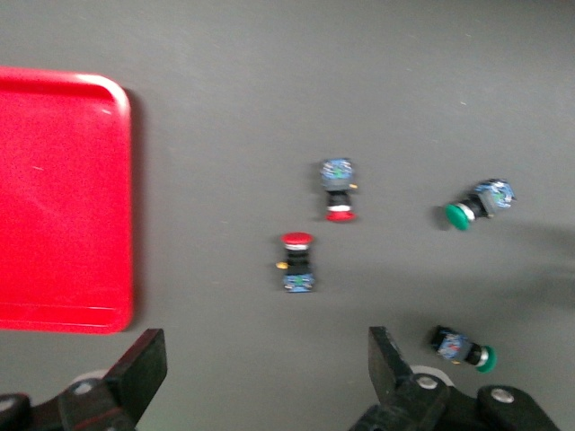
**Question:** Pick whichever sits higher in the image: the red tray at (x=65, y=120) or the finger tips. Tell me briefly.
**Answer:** The red tray at (x=65, y=120) is higher in the image.

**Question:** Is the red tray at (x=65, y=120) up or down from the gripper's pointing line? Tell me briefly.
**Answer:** It's up.

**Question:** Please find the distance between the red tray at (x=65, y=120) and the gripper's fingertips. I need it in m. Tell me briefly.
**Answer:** 0.440 meters from the fingertips.

